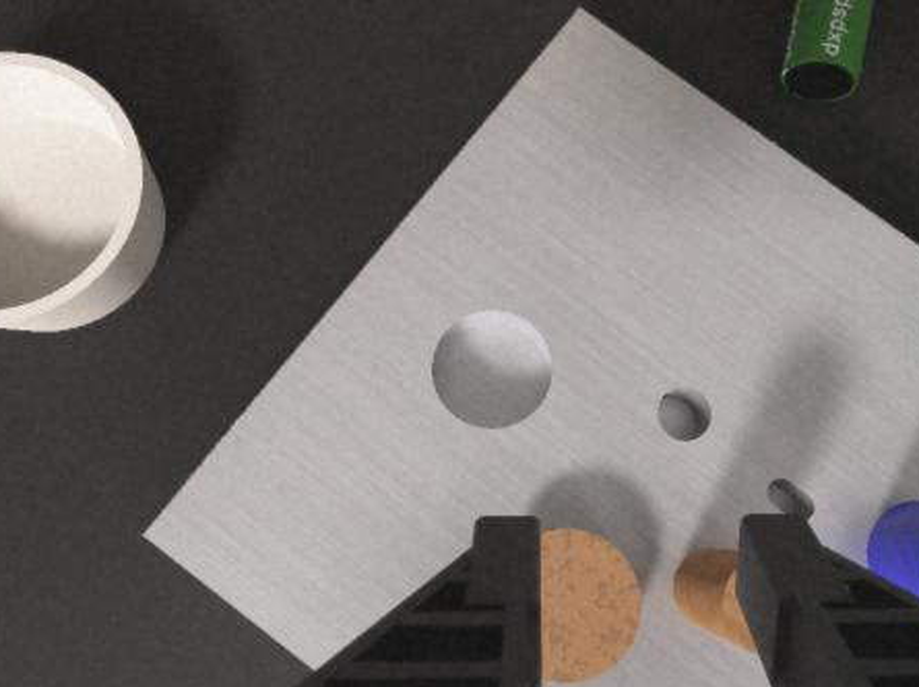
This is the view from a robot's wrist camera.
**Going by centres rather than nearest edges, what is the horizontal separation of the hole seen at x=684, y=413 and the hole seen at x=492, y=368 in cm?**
4.8 centimeters

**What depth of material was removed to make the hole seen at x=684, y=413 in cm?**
1.7 centimeters

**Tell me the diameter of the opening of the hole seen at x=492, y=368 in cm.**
2.9 centimeters

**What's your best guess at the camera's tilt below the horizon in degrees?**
78 deg

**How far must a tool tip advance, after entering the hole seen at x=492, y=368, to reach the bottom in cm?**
1.3 centimeters

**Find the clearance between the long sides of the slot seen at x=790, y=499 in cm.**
0.7 centimeters

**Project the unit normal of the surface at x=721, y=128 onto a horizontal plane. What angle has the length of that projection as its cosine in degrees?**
90 deg

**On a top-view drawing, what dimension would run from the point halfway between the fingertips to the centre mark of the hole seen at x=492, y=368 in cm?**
4.6 centimeters

